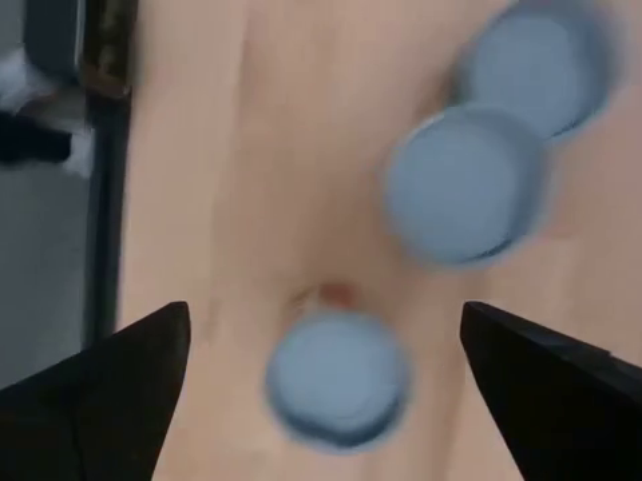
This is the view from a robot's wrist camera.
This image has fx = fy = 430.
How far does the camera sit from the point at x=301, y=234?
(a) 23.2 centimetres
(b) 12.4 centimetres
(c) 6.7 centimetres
a
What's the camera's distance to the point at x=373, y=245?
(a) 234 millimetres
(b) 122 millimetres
a
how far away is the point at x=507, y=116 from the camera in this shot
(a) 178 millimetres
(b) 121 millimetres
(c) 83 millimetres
a
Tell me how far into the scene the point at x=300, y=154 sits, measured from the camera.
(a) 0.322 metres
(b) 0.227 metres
b
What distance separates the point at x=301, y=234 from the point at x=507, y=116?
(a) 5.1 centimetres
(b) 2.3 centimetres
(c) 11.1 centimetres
c
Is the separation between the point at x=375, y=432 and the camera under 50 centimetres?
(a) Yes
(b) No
a
